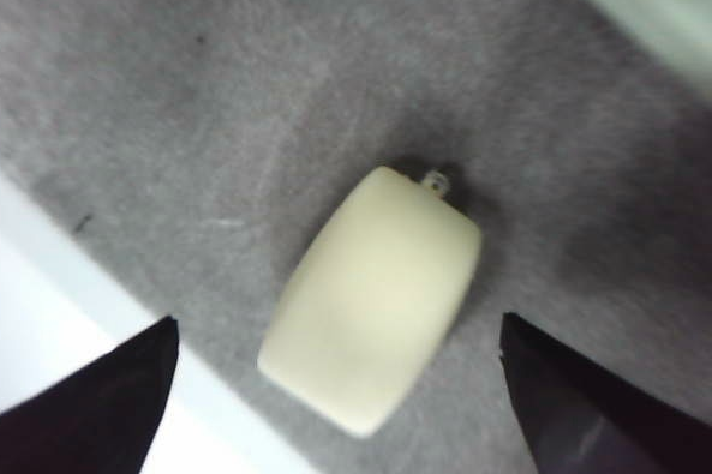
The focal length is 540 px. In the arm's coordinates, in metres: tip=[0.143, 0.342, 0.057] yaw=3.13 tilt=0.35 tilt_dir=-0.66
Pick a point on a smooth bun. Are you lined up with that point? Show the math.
Smooth bun: pixel (370, 299)
Where the gripper would land: (341, 333)
Offset right in the image ≈ 0.007 m
Offset up in the image ≈ 0.009 m
Image right, in the arm's axes = (cos(yaw), sin(yaw)) = (cos(3.13), sin(3.13)) = (-1.000, 0.012)
Image up, in the arm's axes = (-sin(yaw), cos(yaw)) = (-0.012, -1.000)
Move = offset right × image right + offset up × image up = 0.007 × (-1.000, 0.012) + 0.009 × (-0.012, -1.000) = (-0.007, -0.009) m
Goal = tip + move = (0.143, 0.342) + (-0.007, -0.009) = (0.136, 0.333) m
Distance to move = √((-0.007)² + (-0.009)²) = 0.011 m
Lined up (within 0.02 m)? 0.011 < 0.02, so yes
